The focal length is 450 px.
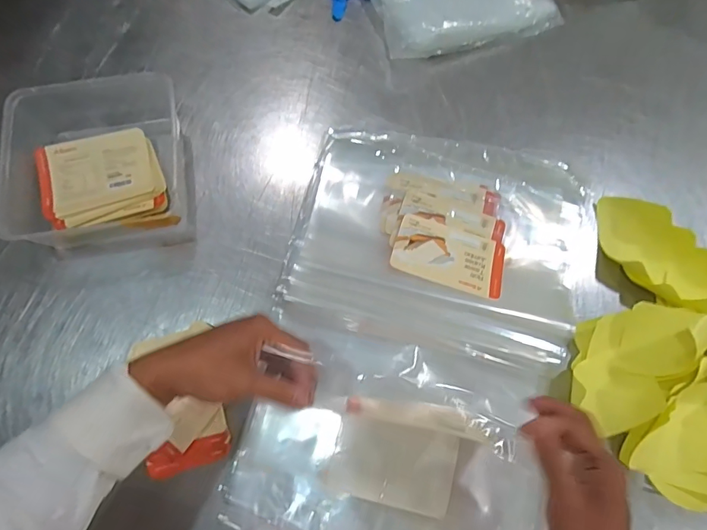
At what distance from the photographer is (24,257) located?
533 millimetres

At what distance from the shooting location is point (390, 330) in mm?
550

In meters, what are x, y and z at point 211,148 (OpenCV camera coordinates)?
(-0.185, -0.152, 0.587)

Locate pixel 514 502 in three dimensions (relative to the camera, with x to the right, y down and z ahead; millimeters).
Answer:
(168, 247, 467)

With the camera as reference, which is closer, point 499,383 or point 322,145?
point 499,383

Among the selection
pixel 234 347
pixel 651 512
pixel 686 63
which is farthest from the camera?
pixel 686 63

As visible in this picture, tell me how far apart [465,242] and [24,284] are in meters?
0.52

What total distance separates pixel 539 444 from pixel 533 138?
43.9 cm

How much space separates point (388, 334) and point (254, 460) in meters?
0.20

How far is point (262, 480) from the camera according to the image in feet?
1.51

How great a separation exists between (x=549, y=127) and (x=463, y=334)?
33.7cm

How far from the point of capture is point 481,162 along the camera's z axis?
1.848ft

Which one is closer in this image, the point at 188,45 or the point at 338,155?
the point at 338,155

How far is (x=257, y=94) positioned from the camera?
0.61 metres

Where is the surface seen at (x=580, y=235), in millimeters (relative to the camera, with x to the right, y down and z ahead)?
(285, -37, 563)

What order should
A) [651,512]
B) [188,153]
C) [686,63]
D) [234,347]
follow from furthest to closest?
[686,63]
[188,153]
[651,512]
[234,347]

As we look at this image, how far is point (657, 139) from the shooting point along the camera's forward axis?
0.62 meters

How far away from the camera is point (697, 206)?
58.3 cm

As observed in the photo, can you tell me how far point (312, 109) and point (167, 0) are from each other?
0.28m

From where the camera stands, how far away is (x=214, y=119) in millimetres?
599

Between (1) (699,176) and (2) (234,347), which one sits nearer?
(2) (234,347)

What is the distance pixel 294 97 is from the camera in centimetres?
61.0

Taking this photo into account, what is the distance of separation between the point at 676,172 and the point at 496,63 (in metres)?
0.29
